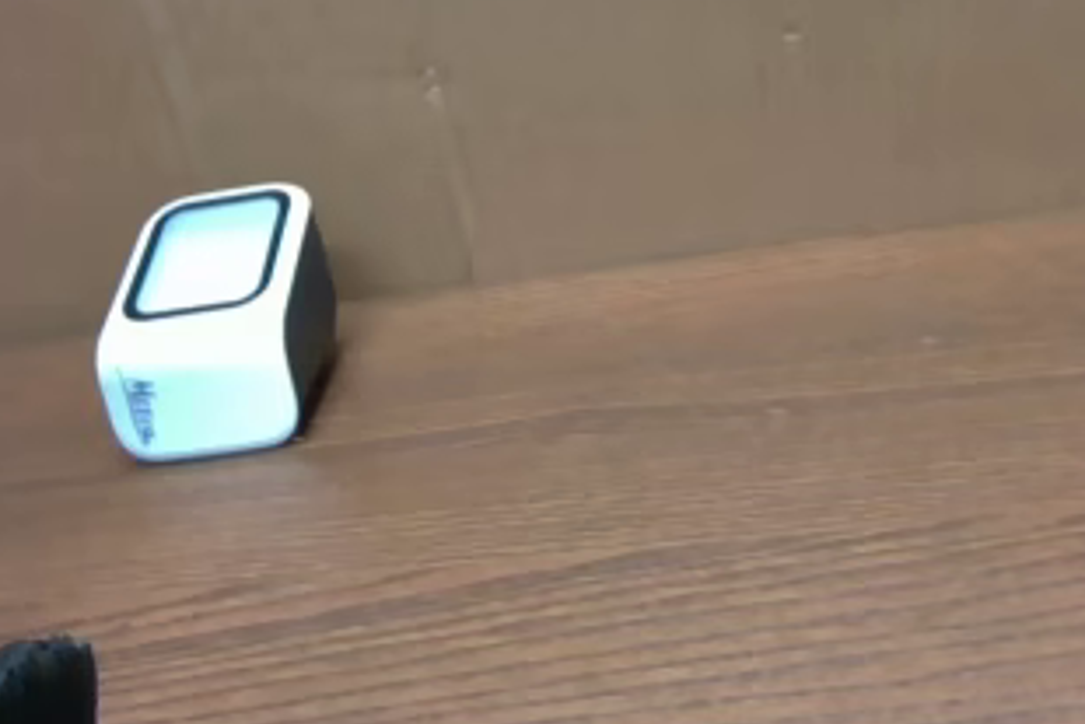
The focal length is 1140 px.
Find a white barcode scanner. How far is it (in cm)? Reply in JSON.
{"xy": [215, 341], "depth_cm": 50.5}
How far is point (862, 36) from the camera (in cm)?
58.8
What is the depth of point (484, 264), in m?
0.659
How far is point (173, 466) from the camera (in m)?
0.525
